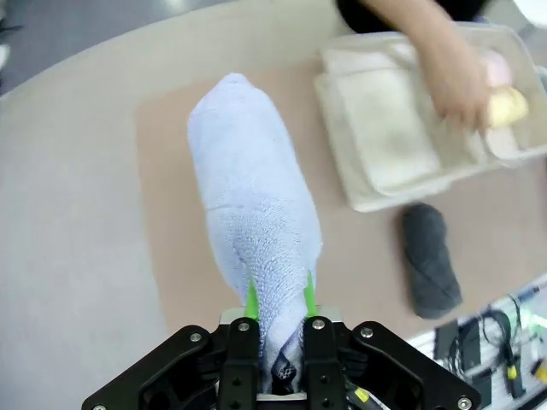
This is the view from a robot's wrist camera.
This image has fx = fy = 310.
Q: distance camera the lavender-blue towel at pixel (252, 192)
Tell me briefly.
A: Maybe 0.16 m.
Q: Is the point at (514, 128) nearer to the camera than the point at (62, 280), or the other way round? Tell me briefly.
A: The point at (514, 128).
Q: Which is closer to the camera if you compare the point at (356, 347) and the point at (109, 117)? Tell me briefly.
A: The point at (356, 347), by the look of it.
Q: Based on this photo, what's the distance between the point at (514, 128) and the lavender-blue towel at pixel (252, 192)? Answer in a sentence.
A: That's roughly 0.71 m.
